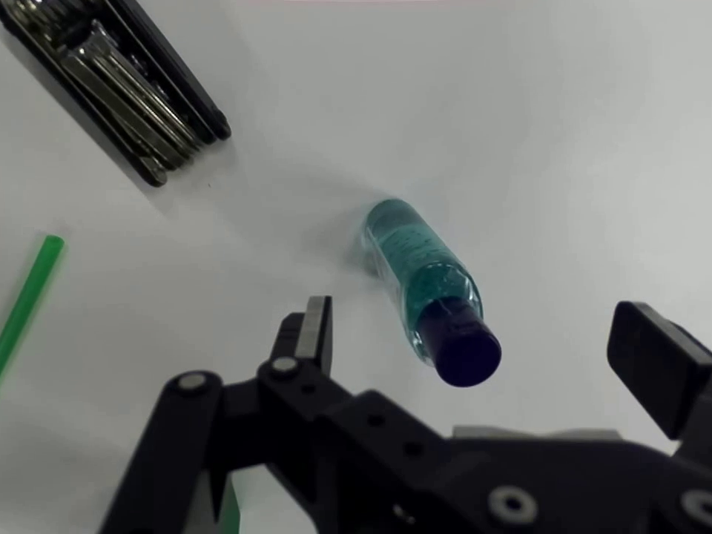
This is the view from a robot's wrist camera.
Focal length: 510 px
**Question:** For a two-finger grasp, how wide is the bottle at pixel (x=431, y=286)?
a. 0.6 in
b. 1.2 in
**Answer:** b.

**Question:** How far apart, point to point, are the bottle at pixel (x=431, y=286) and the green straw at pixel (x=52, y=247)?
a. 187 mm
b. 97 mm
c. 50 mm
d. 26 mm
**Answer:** a.

